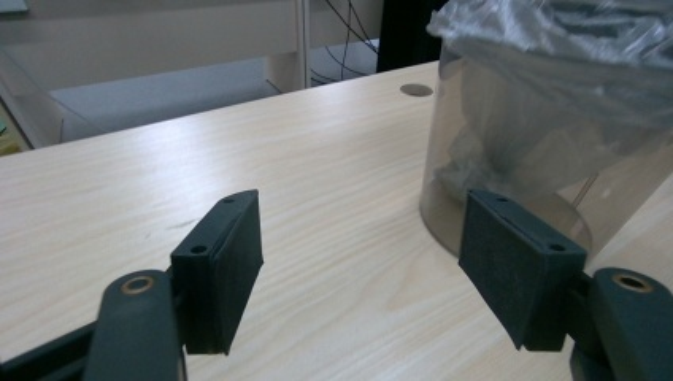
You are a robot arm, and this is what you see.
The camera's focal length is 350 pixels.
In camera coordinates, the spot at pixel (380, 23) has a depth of 67.3in.
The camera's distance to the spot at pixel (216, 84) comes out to 85.0in.
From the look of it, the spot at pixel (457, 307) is 9.2in from the camera.
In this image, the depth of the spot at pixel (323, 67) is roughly 86.8in.
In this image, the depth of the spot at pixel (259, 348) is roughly 8.2in.
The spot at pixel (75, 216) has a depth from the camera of 11.6in.
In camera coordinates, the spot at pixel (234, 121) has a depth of 17.1in.
